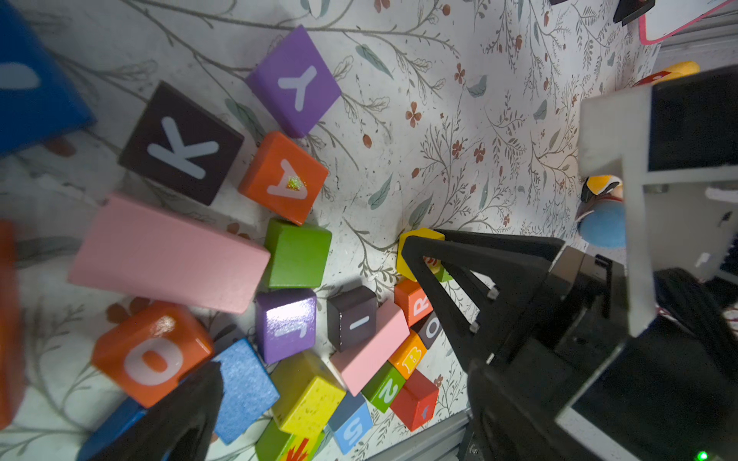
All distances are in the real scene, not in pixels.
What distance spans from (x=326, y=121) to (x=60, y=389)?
0.495 ft

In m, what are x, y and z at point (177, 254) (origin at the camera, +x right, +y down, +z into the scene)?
(-0.064, 0.009, 0.095)

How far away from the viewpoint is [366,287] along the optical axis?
0.567 feet

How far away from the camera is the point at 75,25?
0.259 feet

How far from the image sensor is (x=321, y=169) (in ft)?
0.40

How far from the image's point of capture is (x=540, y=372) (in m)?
0.10

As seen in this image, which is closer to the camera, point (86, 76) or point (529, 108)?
point (86, 76)

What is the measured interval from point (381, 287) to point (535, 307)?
3.80 inches

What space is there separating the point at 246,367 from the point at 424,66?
190 mm

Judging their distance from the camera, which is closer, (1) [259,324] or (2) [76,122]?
(2) [76,122]

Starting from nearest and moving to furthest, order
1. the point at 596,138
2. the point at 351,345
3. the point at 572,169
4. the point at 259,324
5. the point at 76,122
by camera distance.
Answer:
the point at 76,122 → the point at 596,138 → the point at 259,324 → the point at 351,345 → the point at 572,169

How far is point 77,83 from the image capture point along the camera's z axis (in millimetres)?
82

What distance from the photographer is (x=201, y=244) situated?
0.10m

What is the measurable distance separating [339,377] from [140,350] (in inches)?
4.62

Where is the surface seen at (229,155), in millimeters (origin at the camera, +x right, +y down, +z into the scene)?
(-46, -26, 98)

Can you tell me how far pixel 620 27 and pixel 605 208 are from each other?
0.806 ft

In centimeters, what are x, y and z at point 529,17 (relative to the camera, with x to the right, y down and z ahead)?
(15.5, -17.1, 22.3)

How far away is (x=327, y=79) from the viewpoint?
0.11 metres

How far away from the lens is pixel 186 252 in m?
0.10

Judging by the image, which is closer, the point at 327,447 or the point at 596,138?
the point at 596,138

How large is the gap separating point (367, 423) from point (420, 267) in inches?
4.77

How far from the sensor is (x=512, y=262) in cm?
12.5

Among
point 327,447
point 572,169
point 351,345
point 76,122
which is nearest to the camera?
point 76,122
